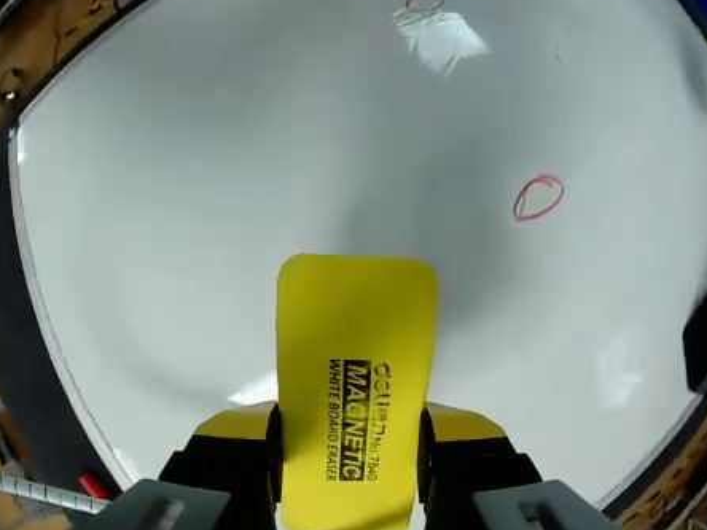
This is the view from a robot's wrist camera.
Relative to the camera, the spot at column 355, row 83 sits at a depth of 18.5 centimetres.
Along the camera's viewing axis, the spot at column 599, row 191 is 18.2 centimetres out.
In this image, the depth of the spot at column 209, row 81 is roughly 18.6 centimetres.
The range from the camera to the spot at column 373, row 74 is 18.5 centimetres.
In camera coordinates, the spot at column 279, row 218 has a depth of 18.1 centimetres.
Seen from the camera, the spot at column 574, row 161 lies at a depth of 18.3 centimetres.
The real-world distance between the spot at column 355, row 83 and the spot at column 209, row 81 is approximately 9.8 centimetres.
